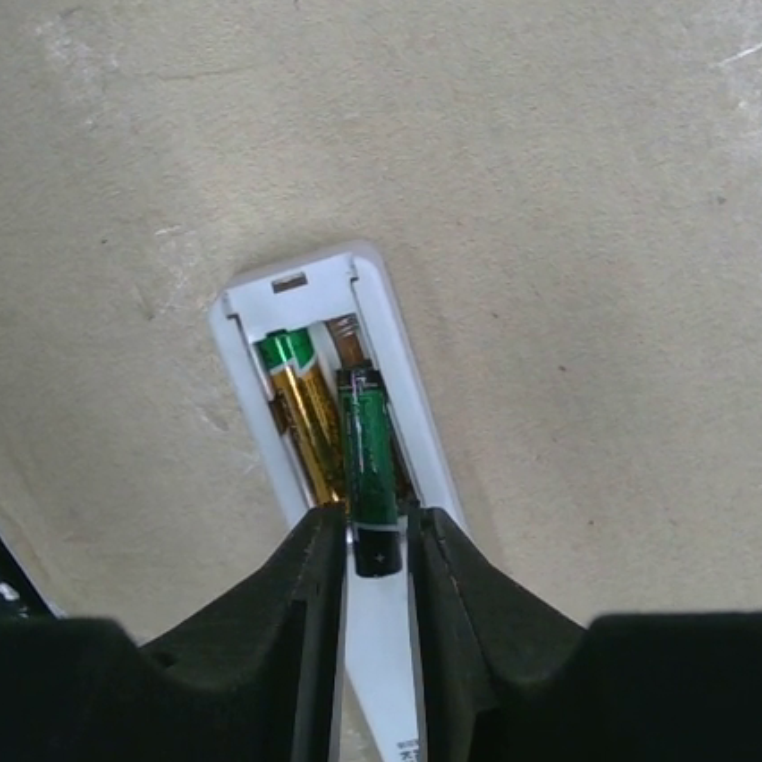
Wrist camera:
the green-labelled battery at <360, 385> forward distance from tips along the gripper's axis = 20 millimetres
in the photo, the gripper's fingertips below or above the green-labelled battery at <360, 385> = below
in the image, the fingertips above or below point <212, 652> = above
